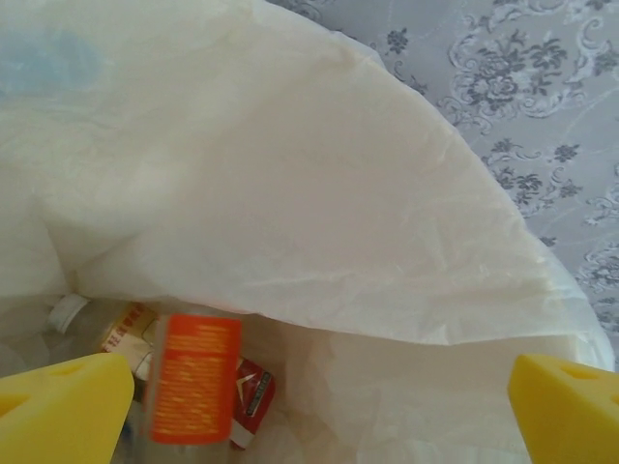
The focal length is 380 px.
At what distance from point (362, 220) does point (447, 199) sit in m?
0.037

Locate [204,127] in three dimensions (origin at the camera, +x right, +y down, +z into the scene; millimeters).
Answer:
(-50, -48, 174)

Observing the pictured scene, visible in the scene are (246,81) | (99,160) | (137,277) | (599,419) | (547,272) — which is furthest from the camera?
(137,277)

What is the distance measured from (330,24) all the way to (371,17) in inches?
0.93

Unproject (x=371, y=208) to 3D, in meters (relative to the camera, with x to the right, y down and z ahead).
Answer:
(0.025, -0.010, 0.163)

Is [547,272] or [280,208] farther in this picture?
[280,208]

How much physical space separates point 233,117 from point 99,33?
5.8 centimetres

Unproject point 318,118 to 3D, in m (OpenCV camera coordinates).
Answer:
(0.002, -0.048, 0.160)

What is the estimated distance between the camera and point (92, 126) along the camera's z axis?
165 mm

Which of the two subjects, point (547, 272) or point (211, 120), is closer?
point (547, 272)

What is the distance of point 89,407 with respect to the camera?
3.09 inches

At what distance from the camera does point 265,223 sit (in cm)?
18.5

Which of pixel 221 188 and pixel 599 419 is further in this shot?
pixel 221 188

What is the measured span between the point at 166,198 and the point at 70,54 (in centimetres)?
8.0

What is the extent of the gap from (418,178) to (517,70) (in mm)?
94

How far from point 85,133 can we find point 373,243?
137 millimetres

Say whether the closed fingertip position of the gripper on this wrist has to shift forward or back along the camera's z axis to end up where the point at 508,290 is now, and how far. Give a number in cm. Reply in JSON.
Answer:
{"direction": "forward", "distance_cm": 4.4}

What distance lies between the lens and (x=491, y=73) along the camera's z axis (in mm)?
195

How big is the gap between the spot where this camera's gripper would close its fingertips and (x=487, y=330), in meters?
0.075

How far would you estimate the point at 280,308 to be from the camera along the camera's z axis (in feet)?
0.587

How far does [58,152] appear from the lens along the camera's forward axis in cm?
17.2

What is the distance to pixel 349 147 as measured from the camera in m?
0.160

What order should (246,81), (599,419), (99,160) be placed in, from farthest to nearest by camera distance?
(99,160) > (246,81) > (599,419)

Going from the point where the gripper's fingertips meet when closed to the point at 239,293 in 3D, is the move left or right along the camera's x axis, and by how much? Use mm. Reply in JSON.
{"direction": "left", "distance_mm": 39}

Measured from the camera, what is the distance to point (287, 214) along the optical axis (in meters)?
0.180

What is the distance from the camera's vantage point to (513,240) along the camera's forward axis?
0.450 ft

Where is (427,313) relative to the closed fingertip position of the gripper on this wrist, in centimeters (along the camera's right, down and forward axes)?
(4.4, -0.3, 5.7)
